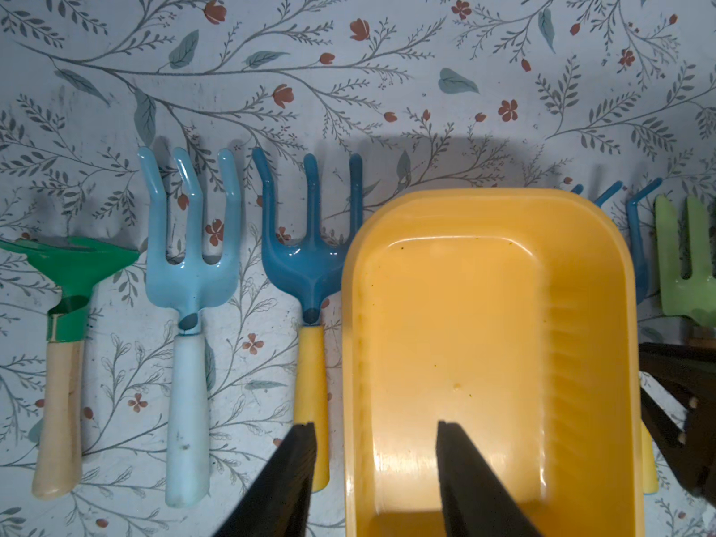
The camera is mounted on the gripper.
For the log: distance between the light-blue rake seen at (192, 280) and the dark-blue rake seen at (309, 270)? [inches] 3.1 inches
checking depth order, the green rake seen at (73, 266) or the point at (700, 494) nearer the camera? the point at (700, 494)
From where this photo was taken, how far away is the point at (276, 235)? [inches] 8.5 inches
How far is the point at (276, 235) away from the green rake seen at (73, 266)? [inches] 5.2 inches
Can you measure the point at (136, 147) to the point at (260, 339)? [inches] 6.1 inches
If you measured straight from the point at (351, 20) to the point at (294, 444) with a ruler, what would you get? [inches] 10.2 inches
